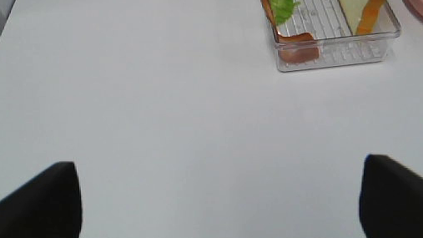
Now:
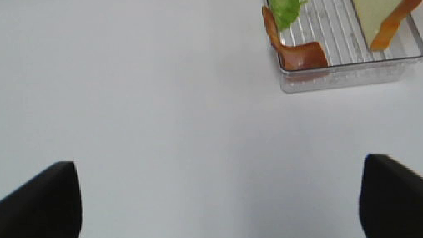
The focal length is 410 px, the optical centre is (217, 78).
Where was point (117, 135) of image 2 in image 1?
[130, 105]
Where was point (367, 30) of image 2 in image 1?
[352, 22]
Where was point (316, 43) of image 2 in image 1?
[308, 33]
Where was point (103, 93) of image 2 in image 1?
[119, 73]
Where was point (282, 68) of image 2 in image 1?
[276, 41]
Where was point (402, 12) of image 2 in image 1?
out of view
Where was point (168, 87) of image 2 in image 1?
[176, 68]
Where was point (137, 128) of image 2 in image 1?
[148, 99]
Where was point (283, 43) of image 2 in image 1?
[279, 33]
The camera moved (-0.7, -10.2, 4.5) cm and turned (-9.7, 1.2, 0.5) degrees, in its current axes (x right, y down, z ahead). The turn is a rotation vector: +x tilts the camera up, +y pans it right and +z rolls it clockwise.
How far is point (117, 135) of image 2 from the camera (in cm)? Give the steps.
In image 1: (130, 105)
Lens distortion: small
Without the rotation = (130, 105) rotated by (9.7, -1.2, -0.5) degrees = (121, 36)
Shift in y = 36 - 135 = -99 px
Pixels from centre = 36 - 78 = -42 px
Depth = (focal length · move down - pixels from centre · move ahead) / shift = (410 · (-10.2) - (-42) · 4.5) / (-99) = (-4182 - (-189)) / (-99) = -3993 / (-99) = 40.3 cm
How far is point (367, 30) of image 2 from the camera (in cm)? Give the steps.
In image 1: (352, 22)
Lens distortion: small
Without the rotation = (352, 22) rotated by (9.7, -1.2, -0.5) degrees = (347, -52)
Shift in y = -52 - 30 = -82 px
Pixels from centre = -52 - 78 = -130 px
Depth = (focal length · move down - pixels from centre · move ahead) / shift = (410 · (-10.2) - (-130) · 4.5) / (-82) = (-4182 - (-585)) / (-82) = -3597 / (-82) = 43.9 cm
